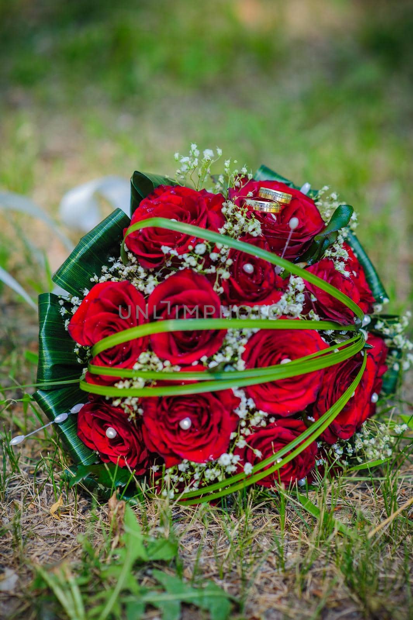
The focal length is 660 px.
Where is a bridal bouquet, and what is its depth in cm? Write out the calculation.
Location: (217, 336)
Opposite edges: (34, 395), (381, 287)
Size in the image = sqrt((381 - 34)^2 + (395 - 287)^2) = 363 px
Real size: about 21.5 cm
Depth = focal length * real size / size in the image = 660 * 21.5 / 363 = 39.1 cm
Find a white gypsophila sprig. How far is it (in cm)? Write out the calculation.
Location: (196, 166)
Opposite edges: (177, 182), (218, 147)
Size in the image = sqrt((218 - 177)^2 + (182 - 147)^2) = 54 px
Real size: about 3.4 cm
Depth = focal length * real size / size in the image = 660 * 3.4 / 54 = 41.6 cm
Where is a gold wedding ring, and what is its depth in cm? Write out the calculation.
Location: (263, 206)
Opposite edges: (244, 201), (281, 209)
Size in the image = sqrt((281 - 244)^2 + (209 - 201)^2) = 38 px
Real size: about 2.4 cm
Depth = focal length * real size / size in the image = 660 * 2.4 / 38 = 41.7 cm
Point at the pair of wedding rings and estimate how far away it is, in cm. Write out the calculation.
Location: (269, 201)
Opposite edges: (244, 203), (292, 197)
Size in the image = sqrt((292 - 244)^2 + (203 - 197)^2) = 48 px
Real size: about 3.0 cm
Depth = focal length * real size / size in the image = 660 * 3.0 / 48 = 41.2 cm
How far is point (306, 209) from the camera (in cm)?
40.9
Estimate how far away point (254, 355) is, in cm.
37.0
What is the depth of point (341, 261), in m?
0.418
